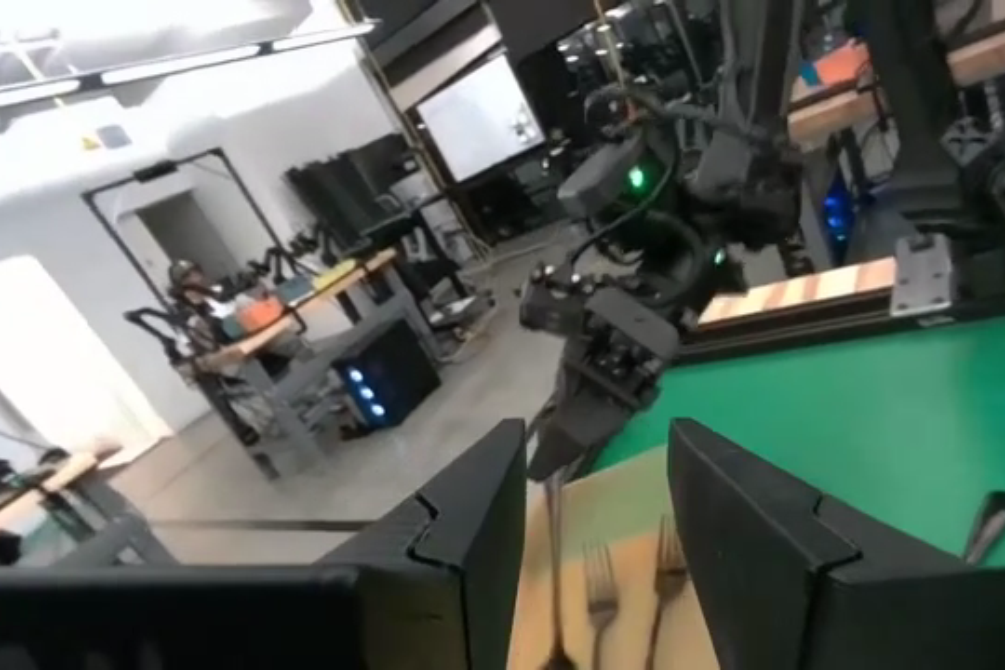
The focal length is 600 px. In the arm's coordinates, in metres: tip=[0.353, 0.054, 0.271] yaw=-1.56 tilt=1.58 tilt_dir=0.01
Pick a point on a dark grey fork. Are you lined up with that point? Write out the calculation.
Dark grey fork: pixel (598, 561)
Where the gripper would land if lowered straight down: below the picture
Error right in the picture ≈ -0.081 m
Error up in the picture ≈ 0.301 m
Picture right, in the arm's axes = (cos(yaw), sin(yaw)) = (cos(-1.56), sin(-1.56)) = (0.011, -1.000)
Picture up, in the arm's axes = (-sin(yaw), cos(yaw)) = (1.000, 0.011)
Move = error right × picture right + error up × picture up = -0.081 × (0.011, -1.000) + 0.301 × (1.000, 0.011) = (0.300, 0.084) m
Goal = tip + move = (0.353, 0.054) + (0.300, 0.084) = (0.653, 0.138) m
Distance to move = √(0.300² + 0.084²) = 0.312 m
Lined up (within 0.02 m)? 0.312 ≥ 0.02, so no
